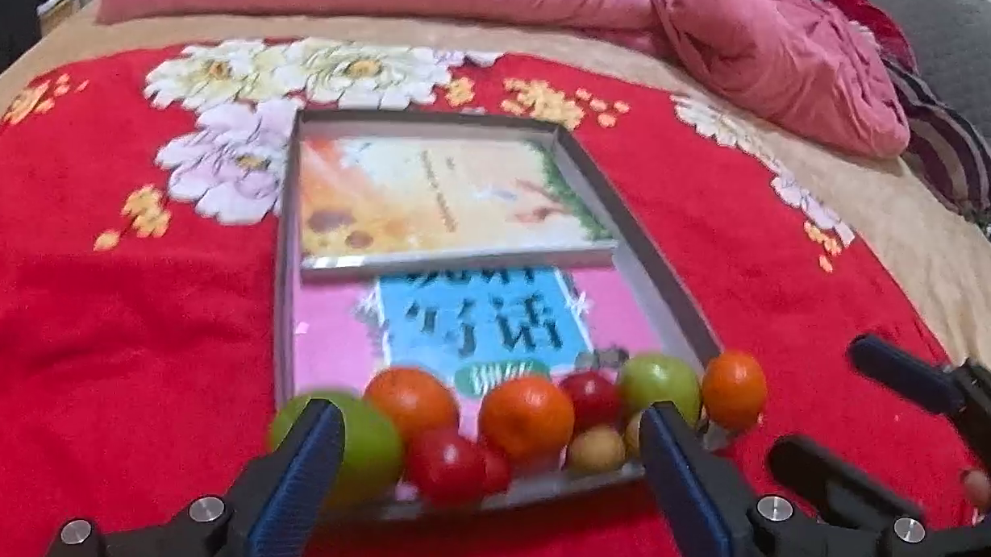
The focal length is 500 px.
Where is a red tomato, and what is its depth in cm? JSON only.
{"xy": [446, 465], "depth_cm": 16.0}
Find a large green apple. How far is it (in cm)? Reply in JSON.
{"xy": [647, 378], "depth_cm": 22.4}
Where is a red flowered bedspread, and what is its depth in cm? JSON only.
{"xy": [69, 334], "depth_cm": 19.3}
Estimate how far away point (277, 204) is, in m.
0.30
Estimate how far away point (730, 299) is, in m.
0.33
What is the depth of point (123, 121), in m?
0.31
